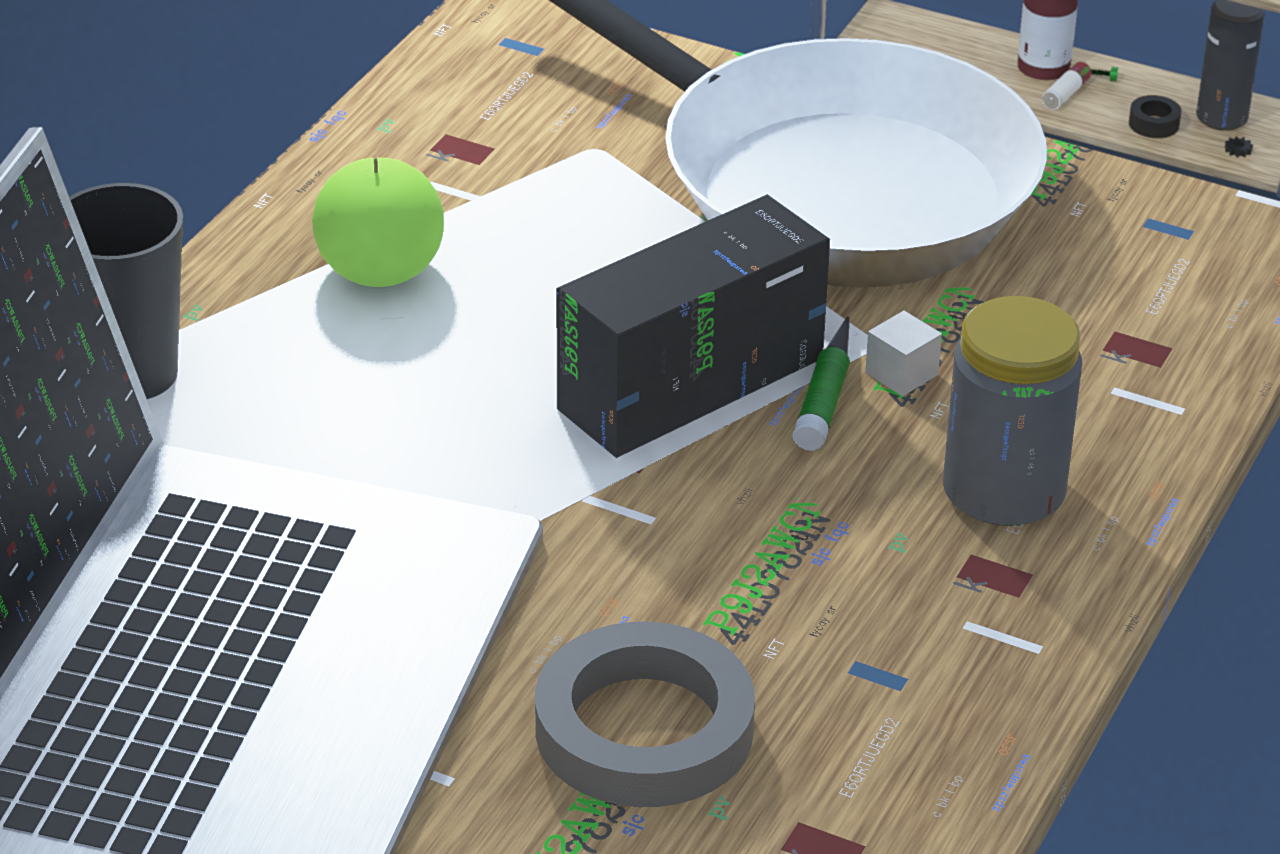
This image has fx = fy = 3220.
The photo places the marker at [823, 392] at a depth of 1.87m.
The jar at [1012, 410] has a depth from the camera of 1.75m.
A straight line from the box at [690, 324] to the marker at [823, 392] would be 0.10m long.
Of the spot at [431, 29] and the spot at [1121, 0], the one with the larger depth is the spot at [1121, 0].
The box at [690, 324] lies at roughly 1.83m from the camera.
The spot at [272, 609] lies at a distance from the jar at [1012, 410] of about 0.41m.
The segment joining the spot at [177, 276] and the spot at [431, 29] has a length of 0.42m.
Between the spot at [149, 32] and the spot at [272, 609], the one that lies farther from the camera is the spot at [149, 32].
